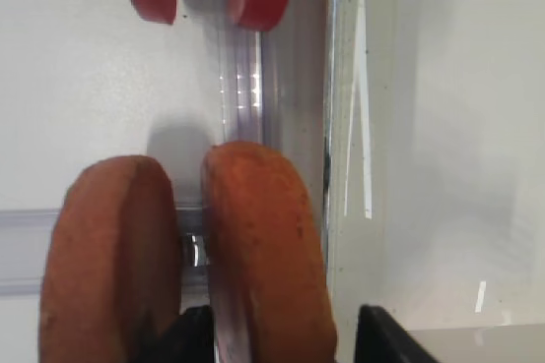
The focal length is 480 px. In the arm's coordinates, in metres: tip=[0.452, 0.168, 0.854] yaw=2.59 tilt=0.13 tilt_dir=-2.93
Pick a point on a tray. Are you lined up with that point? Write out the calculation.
Tray: pixel (419, 236)
Where the gripper would land: (286, 325)
Error right in the picture: about 0.064 m
Error up in the picture: about -0.004 m
Picture right, in the arm's axes = (cos(yaw), sin(yaw)) = (cos(2.59), sin(2.59)) = (-0.852, 0.524)
Picture up, in the arm's axes = (-sin(yaw), cos(yaw)) = (-0.524, -0.852)
Move = error right * picture right + error up * picture up = 0.064 * (-0.852, 0.524) + (-0.004) * (-0.524, -0.852) = (-0.052, 0.037) m
Goal = tip + move = (0.452, 0.168) + (-0.052, 0.037) = (0.400, 0.205) m
Length of the move = sqrt((-0.052)^2 + 0.037^2) = 0.064 m
Lined up (within 0.02 m)? 0.064 >= 0.02, so no
